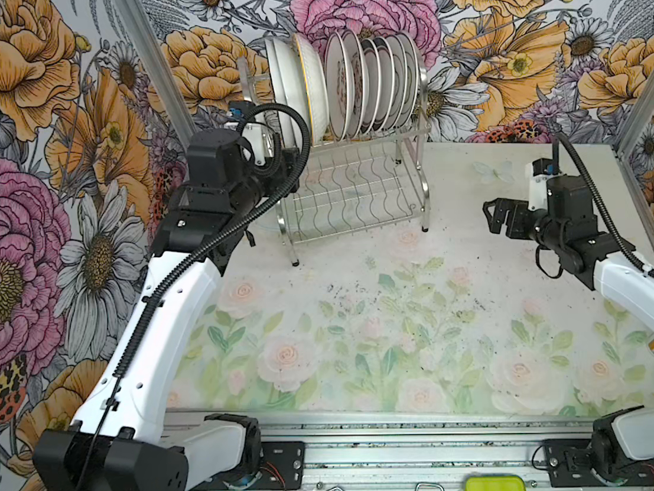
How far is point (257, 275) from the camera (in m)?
0.991
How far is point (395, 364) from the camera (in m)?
0.867
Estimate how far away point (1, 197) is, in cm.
65.1
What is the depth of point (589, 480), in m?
0.737
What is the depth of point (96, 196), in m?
0.860
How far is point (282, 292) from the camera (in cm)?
96.9
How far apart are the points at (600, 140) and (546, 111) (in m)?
0.214
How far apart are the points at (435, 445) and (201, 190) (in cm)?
59.8
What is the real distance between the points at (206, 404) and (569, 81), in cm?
106.9
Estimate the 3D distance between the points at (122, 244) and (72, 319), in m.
0.188
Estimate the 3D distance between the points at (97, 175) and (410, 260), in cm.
65.4
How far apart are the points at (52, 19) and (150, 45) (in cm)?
26.2
